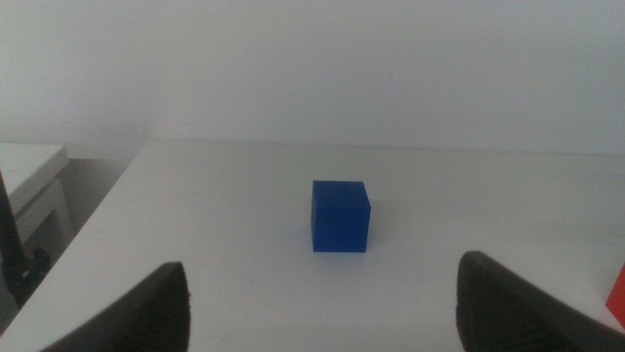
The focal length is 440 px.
how much further does the gripper need to advance to be level with the blue cube
Answer: 0.251 m
By how much, and which way, is the blue cube off to the side of the gripper?
Answer: 0.022 m to the right
